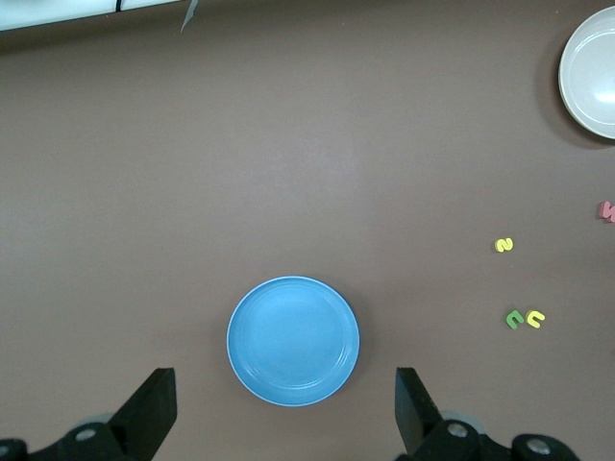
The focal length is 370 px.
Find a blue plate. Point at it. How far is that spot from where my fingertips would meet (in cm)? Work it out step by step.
Where the fingertips would meet: at (287, 375), depth ≈ 16.4 cm
Blue plate: at (293, 330), depth ≈ 57.2 cm
Forward = object depth - fingertip depth = 57.2 - 16.4 = 40.8 cm
Right of the fingertips ≈ -1.6 cm
Down from the fingertips ≈ 8.5 cm
Straight-line distance = sqrt(forward^2 + right^2 + down^2) = sqrt(40.8^2 + (-1.6)^2 + 8.5^2) = 41.7 cm
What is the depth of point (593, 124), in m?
0.556
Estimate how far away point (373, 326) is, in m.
0.579
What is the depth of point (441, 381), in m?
0.581
